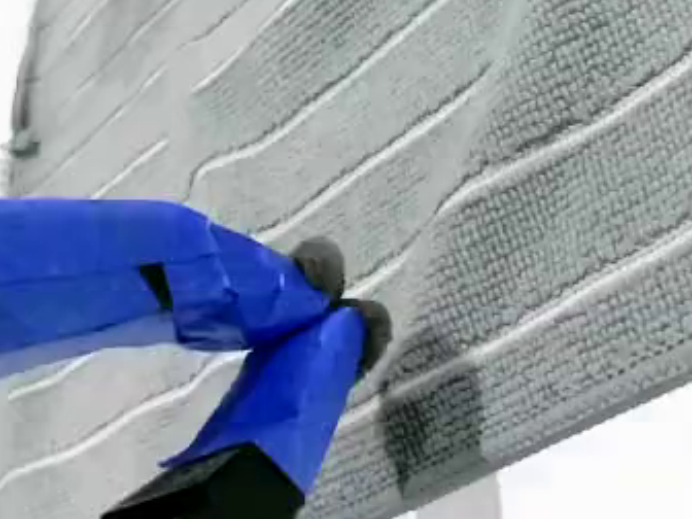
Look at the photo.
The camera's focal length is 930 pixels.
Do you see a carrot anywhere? no
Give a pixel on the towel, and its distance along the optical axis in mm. [627, 62], 133 mm
